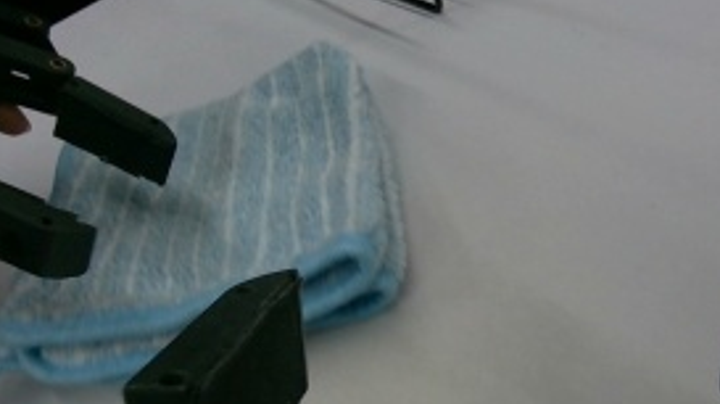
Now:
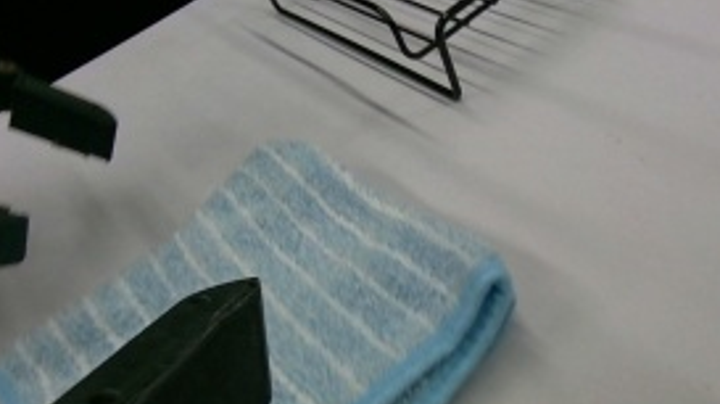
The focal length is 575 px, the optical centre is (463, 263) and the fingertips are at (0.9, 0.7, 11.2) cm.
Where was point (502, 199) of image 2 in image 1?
[477, 83]
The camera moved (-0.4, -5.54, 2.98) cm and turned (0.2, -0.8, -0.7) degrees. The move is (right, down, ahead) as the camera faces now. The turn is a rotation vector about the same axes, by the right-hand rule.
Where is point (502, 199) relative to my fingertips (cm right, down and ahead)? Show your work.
Same point in image 1: (477, 83)
Lens distortion: small
Corrected for the turn = (477, 83) rotated by (-0.2, 0.8, 0.7) degrees = (487, 85)
Shift in y = 85 - 199 = -114 px
Pixels from centre = 85 - 263 = -178 px
Depth = (focal length × move down - pixels from centre × move ahead) / shift = (575 × (-5.54) - (-178) × 2.98) / (-114) = (-3185.5 - (-530.44)) / (-114) = -2655.06 / (-114) = 23.3 cm
Right of the camera = (x - centre x) × depth / focal length = (502 - 463) × 23.3 / 575 = 1.6 cm
Down from the camera = (y - centre y) × depth / focal length = (199 - 263) × 23.3 / 575 = -2.6 cm
Offset = (right, down, depth) - fingertips = (1.6, -2.6, 23.3) - (0.9, 0.7, 11.2) = (0.7, -3.3, 12.1) cm
Between the fingers? no
